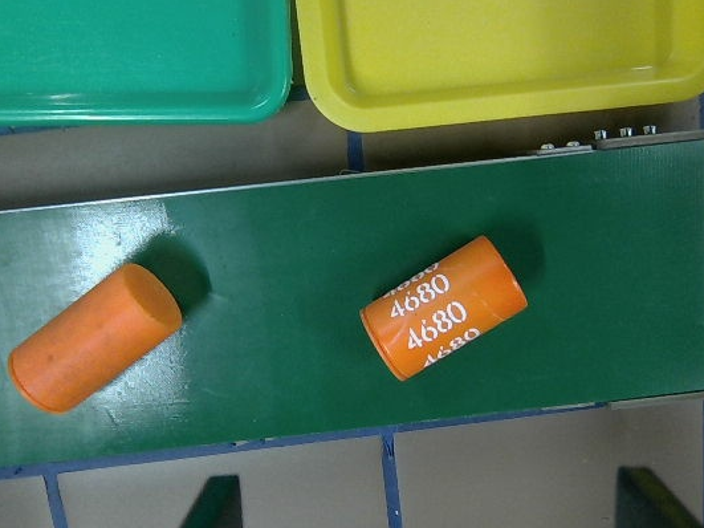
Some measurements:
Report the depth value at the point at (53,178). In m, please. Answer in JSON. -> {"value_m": 0.415}
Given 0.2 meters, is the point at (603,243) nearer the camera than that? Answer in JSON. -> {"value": false}
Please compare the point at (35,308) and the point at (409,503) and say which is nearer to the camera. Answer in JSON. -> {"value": "point at (35,308)"}
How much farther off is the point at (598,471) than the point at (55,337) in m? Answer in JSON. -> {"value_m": 0.112}
